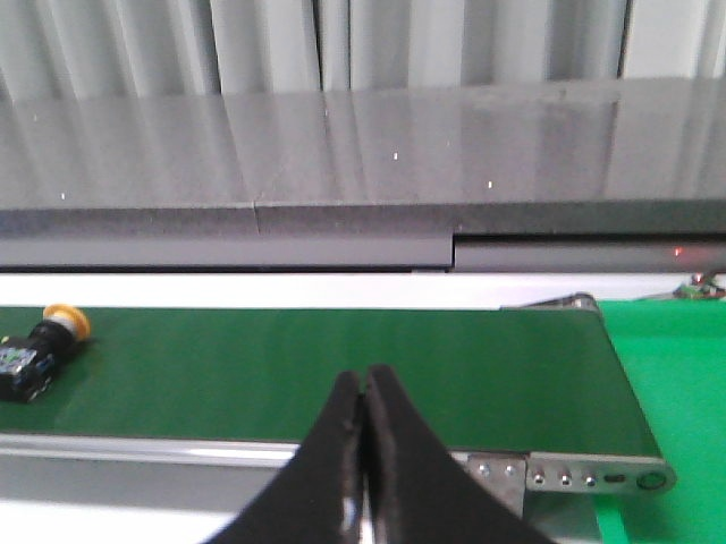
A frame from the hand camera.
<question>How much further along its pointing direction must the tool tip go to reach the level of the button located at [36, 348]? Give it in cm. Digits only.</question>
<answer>26.9</answer>
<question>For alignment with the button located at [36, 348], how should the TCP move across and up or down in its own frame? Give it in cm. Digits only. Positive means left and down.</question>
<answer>(24.0, 13.5)</answer>
